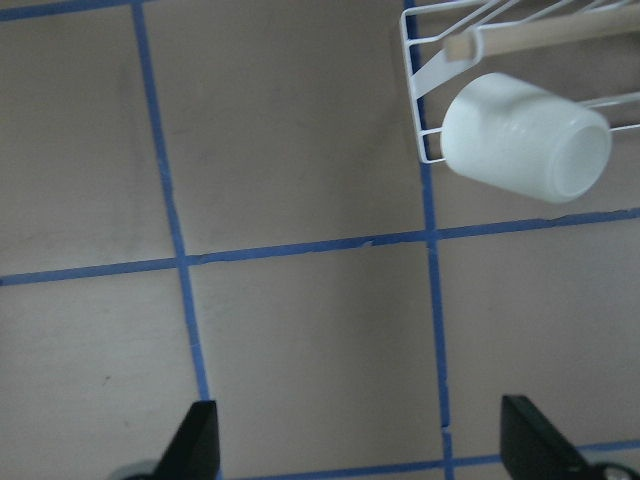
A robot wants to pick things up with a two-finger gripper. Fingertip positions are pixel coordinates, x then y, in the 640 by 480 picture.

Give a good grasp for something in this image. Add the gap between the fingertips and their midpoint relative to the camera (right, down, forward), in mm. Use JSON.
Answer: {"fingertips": [[486, 187], [587, 99]], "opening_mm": 80, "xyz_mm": [134, -60, 290]}

